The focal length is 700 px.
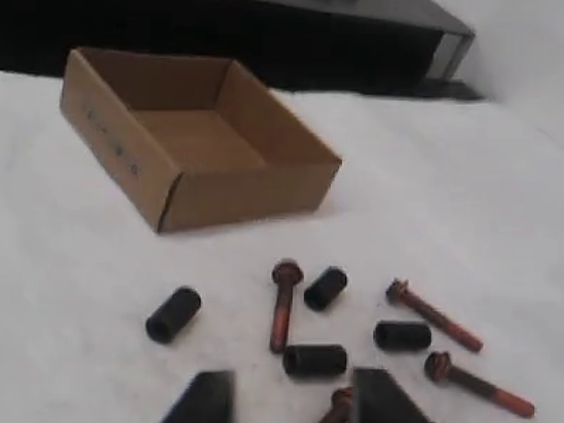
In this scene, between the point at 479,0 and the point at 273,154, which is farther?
the point at 479,0

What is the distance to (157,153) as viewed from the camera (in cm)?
43.0

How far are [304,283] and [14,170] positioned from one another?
0.20 meters

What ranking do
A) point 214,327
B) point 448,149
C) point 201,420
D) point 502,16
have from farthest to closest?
point 502,16, point 448,149, point 214,327, point 201,420

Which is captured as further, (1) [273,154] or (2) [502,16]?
(2) [502,16]

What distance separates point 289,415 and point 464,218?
1.037ft

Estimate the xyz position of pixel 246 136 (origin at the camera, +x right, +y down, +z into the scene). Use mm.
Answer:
(-29, -62, 579)

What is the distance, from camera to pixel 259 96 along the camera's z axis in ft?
1.85

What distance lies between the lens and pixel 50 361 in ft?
1.09

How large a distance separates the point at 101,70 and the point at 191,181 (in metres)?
0.15

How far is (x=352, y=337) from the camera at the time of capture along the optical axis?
42.5 centimetres

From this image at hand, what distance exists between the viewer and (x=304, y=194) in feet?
1.68

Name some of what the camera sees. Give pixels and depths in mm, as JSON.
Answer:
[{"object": "open brown cardboard box", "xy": [245, 197], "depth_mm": 473}]

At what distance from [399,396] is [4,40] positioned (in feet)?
1.85

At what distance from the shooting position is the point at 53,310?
0.36 metres

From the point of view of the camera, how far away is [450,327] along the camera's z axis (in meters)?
0.46

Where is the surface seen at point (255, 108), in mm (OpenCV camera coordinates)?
(-22, -83, 566)

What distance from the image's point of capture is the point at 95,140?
19.17 inches
